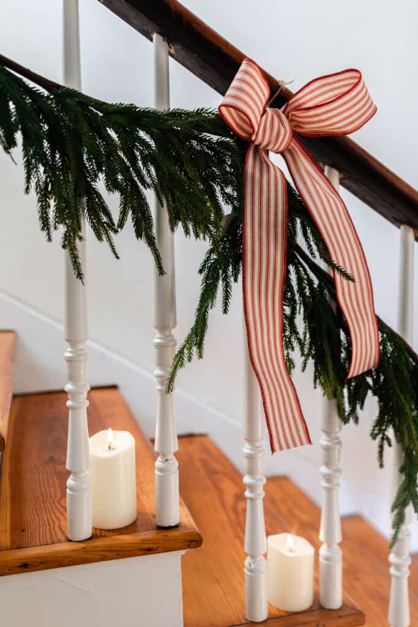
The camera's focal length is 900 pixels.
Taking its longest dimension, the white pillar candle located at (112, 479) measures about 0.5 feet.
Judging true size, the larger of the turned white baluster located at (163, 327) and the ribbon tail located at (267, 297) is the turned white baluster.
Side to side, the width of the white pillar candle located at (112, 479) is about 0.2 feet.
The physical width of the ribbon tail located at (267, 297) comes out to 0.2 feet.
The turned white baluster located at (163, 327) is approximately 0.1 feet in width.
